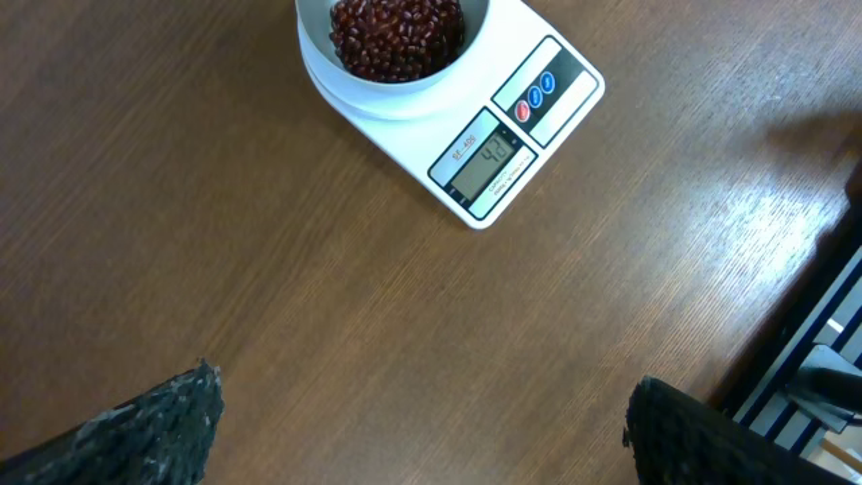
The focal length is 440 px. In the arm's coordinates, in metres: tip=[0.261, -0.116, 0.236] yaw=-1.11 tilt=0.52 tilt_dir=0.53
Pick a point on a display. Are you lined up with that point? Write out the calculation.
Display: at (486, 160)
Where the gripper would land: (441, 306)
Offset right in the image ≈ 0.032 m
Offset up in the image ≈ 0.110 m
Image right, in the arm's axes = (cos(yaw), sin(yaw)) = (cos(-1.11), sin(-1.11)) = (0.445, -0.896)
Image up, in the arm's axes = (-sin(yaw), cos(yaw)) = (0.896, 0.445)
Move = offset right × image right + offset up × image up = 0.032 × (0.445, -0.896) + 0.110 × (0.896, 0.445) = (0.113, 0.020) m
Target = tip + move = (0.261, -0.116) + (0.113, 0.020) = (0.374, -0.096) m
Distance to move = √(0.113² + 0.020²) = 0.115 m
Lined up (within 0.02 m)? 0.115 ≥ 0.02, so no
